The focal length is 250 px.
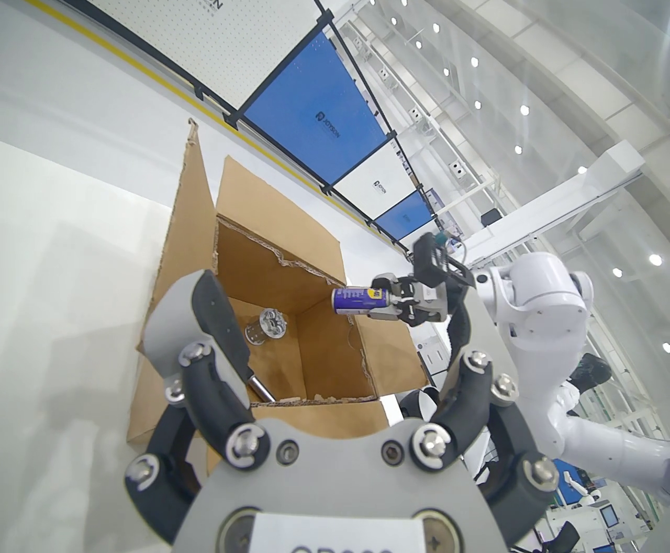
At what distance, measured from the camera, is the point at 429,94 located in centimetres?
672.8

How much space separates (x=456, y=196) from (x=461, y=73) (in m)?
3.266

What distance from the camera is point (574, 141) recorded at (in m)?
5.785

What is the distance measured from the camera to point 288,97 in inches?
84.71

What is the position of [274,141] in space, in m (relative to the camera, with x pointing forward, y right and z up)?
(2.486, -0.686, 1.370)

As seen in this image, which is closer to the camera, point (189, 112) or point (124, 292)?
point (124, 292)

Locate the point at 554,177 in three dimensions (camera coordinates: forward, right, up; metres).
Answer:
(6.075, 5.405, 2.536)

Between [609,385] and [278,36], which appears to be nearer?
[278,36]

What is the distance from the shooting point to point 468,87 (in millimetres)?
6379

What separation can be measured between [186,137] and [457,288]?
1.921m

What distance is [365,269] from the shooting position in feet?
10.415

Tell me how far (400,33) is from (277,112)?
686.5 centimetres

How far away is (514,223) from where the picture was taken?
587.9cm

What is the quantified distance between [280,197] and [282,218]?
0.154ft

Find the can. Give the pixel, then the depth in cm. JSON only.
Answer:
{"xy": [358, 300], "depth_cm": 41.2}

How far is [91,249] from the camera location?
31.8 centimetres

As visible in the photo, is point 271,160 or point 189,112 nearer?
point 189,112

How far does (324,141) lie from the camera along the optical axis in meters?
2.683
